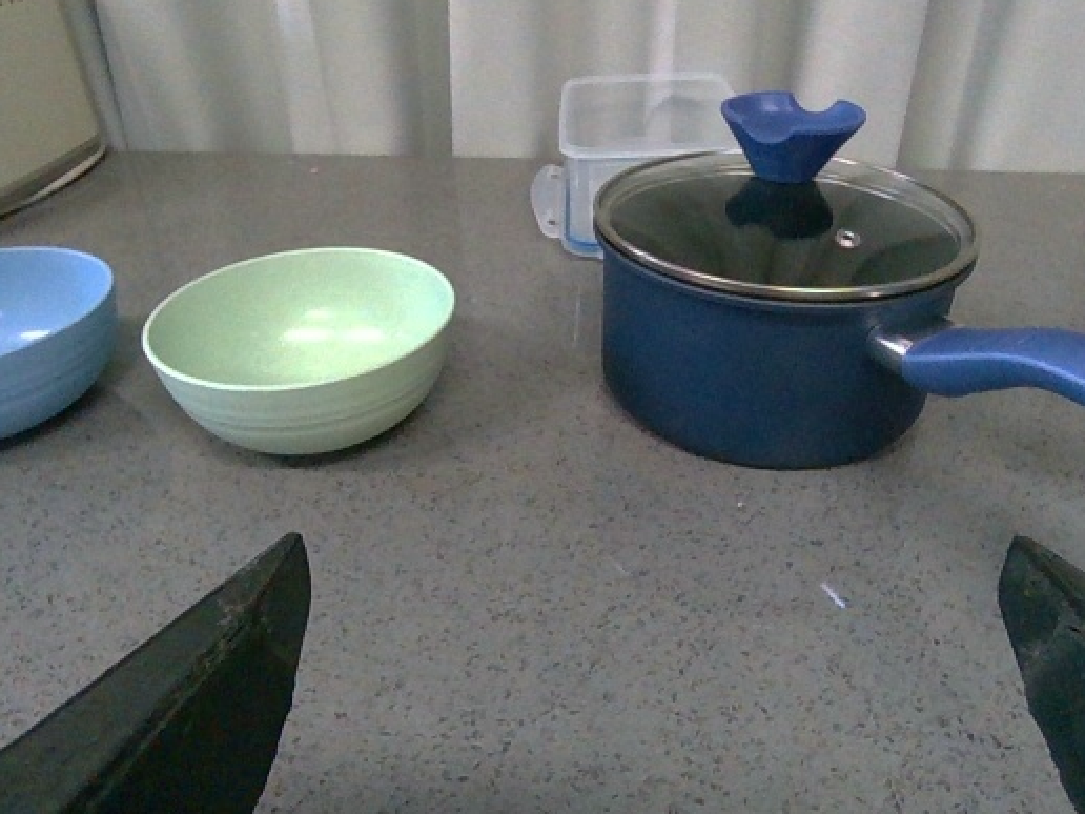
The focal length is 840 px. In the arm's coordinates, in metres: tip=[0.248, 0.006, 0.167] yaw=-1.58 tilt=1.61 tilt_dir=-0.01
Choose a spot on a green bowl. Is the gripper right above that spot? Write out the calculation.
Green bowl: pixel (305, 350)
Spot straight below the gripper: below the picture
Offset right in the picture ≈ -0.150 m
Offset up in the picture ≈ 0.309 m
Picture right, in the arm's axes = (cos(yaw), sin(yaw)) = (cos(-1.58), sin(-1.58)) = (-0.009, -1.000)
Picture up, in the arm's axes = (-sin(yaw), cos(yaw)) = (1.000, -0.009)
Move = offset right × picture right + offset up × picture up = -0.150 × (-0.009, -1.000) + 0.309 × (1.000, -0.009) = (0.310, 0.147) m
Target = tip + move = (0.248, 0.006) + (0.310, 0.147) = (0.558, 0.153) m
Distance to move = √(0.310² + 0.147²) = 0.343 m
Lined up (within 0.02 m)? 0.343 ≥ 0.02, so no
